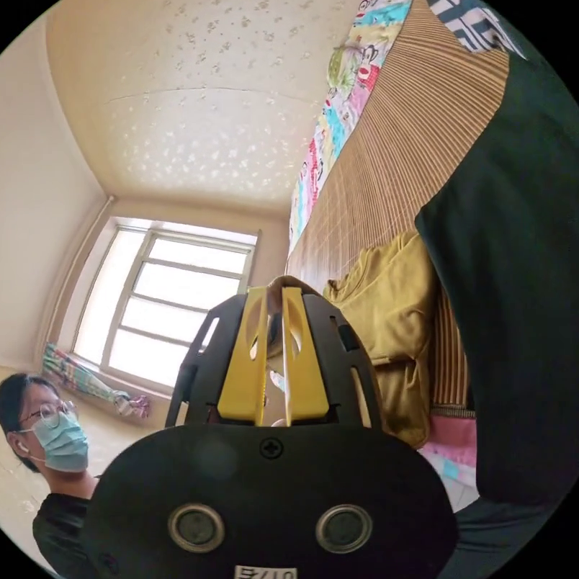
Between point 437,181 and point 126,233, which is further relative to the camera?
point 126,233

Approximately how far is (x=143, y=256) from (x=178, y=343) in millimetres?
1302

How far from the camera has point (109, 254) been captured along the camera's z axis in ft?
7.112

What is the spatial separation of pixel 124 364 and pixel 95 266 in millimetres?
1471

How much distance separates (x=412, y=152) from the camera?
0.990 feet

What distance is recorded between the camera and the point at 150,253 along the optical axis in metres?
2.302

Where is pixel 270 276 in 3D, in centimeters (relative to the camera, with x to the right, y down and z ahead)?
(-20.6, -13.7, 217.5)

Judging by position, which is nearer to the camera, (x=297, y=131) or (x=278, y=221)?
(x=297, y=131)

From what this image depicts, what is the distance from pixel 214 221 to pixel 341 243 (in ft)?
6.893

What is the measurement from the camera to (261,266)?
2.204 meters

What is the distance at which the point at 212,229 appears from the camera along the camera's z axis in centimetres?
226.6

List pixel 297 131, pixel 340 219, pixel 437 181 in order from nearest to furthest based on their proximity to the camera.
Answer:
1. pixel 437 181
2. pixel 340 219
3. pixel 297 131

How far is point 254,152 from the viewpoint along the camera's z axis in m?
1.562

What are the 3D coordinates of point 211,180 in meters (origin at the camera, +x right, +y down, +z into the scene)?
(-0.823, -1.188, 1.896)

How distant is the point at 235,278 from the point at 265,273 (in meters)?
0.404

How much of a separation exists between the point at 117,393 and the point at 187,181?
2400mm

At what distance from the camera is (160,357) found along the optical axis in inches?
73.96

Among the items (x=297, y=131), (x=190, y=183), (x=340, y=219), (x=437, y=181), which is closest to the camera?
(x=437, y=181)

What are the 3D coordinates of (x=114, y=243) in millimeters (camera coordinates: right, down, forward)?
(-2573, -711, 2232)

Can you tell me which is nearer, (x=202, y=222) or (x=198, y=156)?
(x=198, y=156)

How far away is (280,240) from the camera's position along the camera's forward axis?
7.633 feet

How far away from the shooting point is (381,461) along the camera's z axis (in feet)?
0.130

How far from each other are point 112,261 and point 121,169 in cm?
127.7
